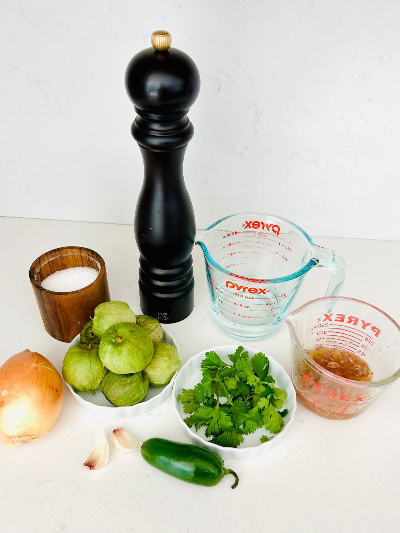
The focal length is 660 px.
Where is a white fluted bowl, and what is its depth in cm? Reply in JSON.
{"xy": [250, 440], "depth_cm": 62.7}
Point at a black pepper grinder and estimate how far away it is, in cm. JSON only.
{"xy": [163, 177], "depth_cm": 64.6}
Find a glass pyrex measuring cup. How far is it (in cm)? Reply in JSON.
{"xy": [260, 271], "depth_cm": 79.4}
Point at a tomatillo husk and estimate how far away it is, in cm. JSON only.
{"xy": [125, 348], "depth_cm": 61.3}
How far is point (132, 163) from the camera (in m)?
0.833
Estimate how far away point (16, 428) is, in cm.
59.6
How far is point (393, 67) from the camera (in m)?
0.739
